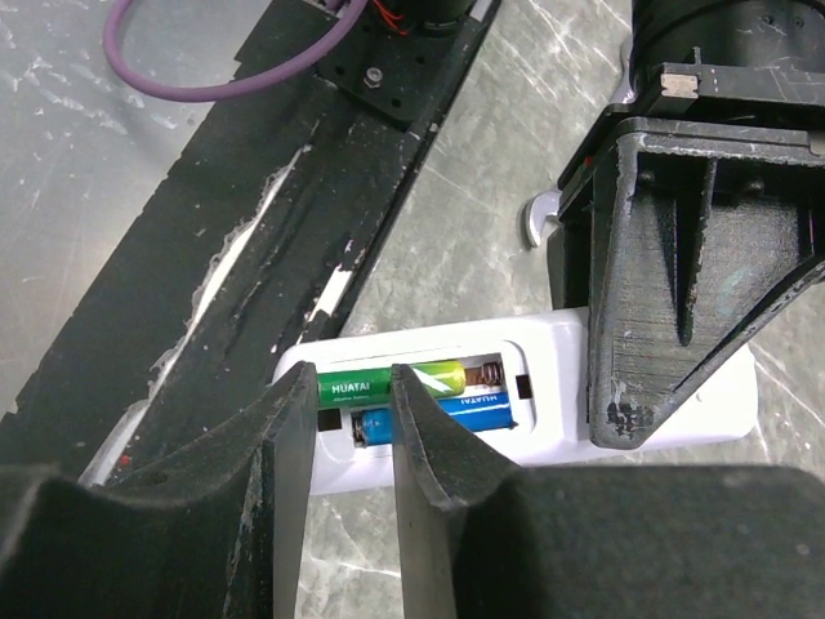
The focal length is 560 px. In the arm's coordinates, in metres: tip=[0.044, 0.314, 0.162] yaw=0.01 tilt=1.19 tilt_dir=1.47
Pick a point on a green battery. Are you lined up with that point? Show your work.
Green battery: at (356, 387)
Spot straight below the gripper: (345, 381)
Gap right in the picture ≈ 0.003 m
Gap up in the picture ≈ -0.002 m
Picture right, in the arm's axes = (cos(yaw), sin(yaw)) = (cos(0.01), sin(0.01)) = (1.000, 0.010)
Picture up, in the arm's axes = (-sin(yaw), cos(yaw)) = (-0.010, 1.000)
Move = gap right × picture right + gap up × picture up = 0.003 × (1.000, 0.010) + (-0.002) × (-0.010, 1.000) = (0.003, -0.002) m
New position = tip + move = (0.044, 0.314) + (0.003, -0.002) = (0.047, 0.312) m
Length of the move = √(0.003² + (-0.002)²) = 0.004 m
Lined up (within 0.02 m)? 0.004 < 0.02, so yes
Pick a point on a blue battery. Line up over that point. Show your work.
Blue battery: at (481, 413)
Spot straight below the gripper: (345, 381)
Gap right in the picture ≈ 0.038 m
Gap up in the picture ≈ -0.008 m
Picture right, in the arm's axes = (cos(yaw), sin(yaw)) = (cos(0.01), sin(0.01)) = (1.000, 0.010)
Picture up, in the arm's axes = (-sin(yaw), cos(yaw)) = (-0.010, 1.000)
Move = gap right × picture right + gap up × picture up = 0.038 × (1.000, 0.010) + (-0.008) × (-0.010, 1.000) = (0.038, -0.008) m
New position = tip + move = (0.044, 0.314) + (0.038, -0.008) = (0.082, 0.306) m
Length of the move = √(0.038² + (-0.008)²) = 0.039 m
Lined up before moving (within 0.02 m)? 0.039 ≥ 0.02, so no
